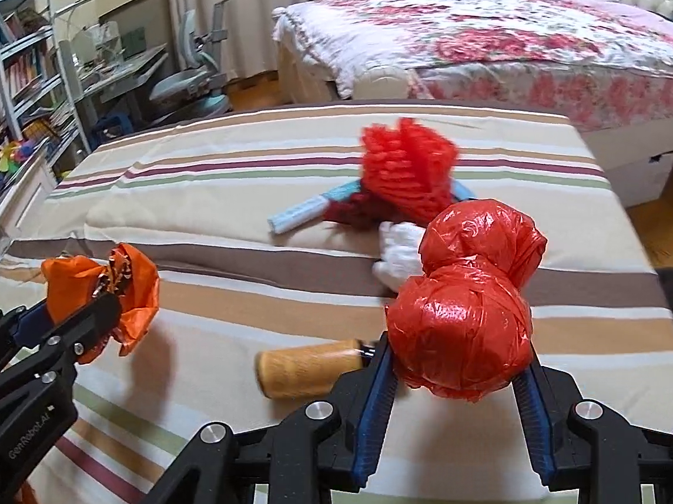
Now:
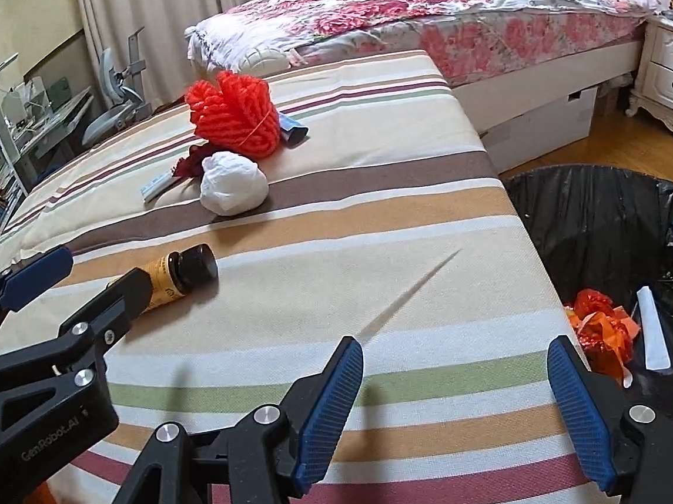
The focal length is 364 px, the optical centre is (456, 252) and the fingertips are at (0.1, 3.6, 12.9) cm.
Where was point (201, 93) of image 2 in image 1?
[385, 143]
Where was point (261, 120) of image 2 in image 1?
[441, 185]
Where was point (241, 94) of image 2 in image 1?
[432, 157]
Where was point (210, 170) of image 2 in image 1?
[401, 246]
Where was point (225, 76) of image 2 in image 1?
[414, 130]
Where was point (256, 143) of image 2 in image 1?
[430, 208]
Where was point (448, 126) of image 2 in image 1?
[623, 236]
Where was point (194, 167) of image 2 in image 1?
[352, 217]
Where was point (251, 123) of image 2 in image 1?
[431, 187]
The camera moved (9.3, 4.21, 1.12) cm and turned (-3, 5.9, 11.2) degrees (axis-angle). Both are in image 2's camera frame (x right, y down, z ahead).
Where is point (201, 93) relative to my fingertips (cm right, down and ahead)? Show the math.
In image 1: (385, 143)
Lens distortion: too large to triangulate
Depth by eye ≈ 17.6 cm
Right of the camera ≈ -16.6 cm
Down from the camera ≈ -10.3 cm
Offset = (right, down, depth) − fingertips = (-16.6, -10.3, 17.6) − (0.1, 3.6, 12.9) = (-16.7, -13.9, 4.7) cm
Would closing now pinch that exact spot? no
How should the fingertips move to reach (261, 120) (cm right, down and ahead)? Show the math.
In image 1: (441, 185)
Lens distortion: too large to triangulate
Depth by eye ≈ 21.5 cm
Right of the camera ≈ -13.6 cm
Down from the camera ≈ -9.3 cm
Offset = (right, down, depth) − fingertips = (-13.6, -9.3, 21.5) − (0.1, 3.6, 12.9) = (-13.7, -12.9, 8.6) cm
Would closing now pinch that exact spot? no
